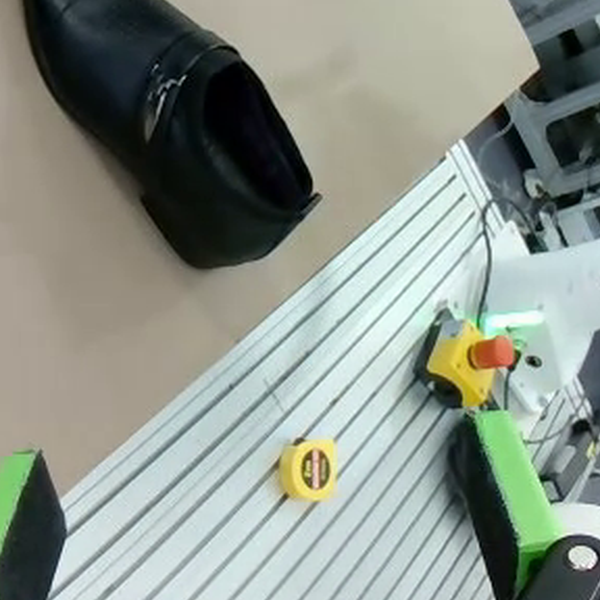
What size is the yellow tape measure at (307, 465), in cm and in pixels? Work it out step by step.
Actual size ≈ 5.8 cm
Endpoints: (307, 440), (307, 501)
Apparent size = 501 − 440 = 61 px
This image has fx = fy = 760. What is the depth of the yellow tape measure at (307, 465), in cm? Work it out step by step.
Distance = focal length × actual size / apparent size = 760 × 5.8 / 61 = 72.3 cm
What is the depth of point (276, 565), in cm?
67.1
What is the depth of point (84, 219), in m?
0.475
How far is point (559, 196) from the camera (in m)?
2.808
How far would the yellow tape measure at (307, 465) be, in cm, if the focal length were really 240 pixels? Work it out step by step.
Distance = focal length × actual size / apparent size = 240 × 5.8 / 61 = 22.8 cm
